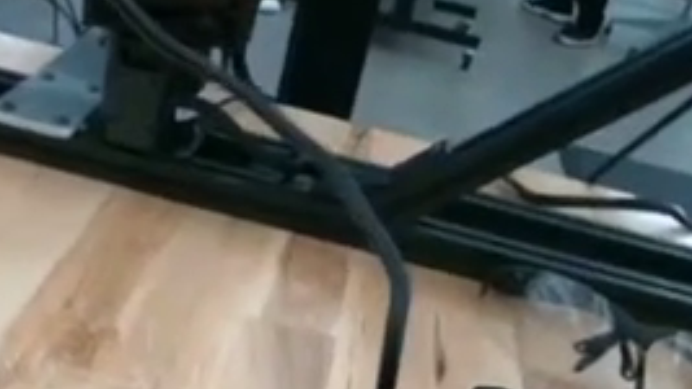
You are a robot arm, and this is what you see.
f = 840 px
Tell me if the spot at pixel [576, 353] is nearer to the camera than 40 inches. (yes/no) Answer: Yes
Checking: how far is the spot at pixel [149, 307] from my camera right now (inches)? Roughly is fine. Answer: 14 inches
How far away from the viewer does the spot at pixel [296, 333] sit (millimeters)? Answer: 379 millimeters
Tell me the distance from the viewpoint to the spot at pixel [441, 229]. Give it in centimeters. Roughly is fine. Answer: 47 centimeters
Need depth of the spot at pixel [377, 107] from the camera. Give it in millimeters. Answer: 2737 millimeters
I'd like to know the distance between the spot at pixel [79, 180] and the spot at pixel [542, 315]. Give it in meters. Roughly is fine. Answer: 0.25 meters
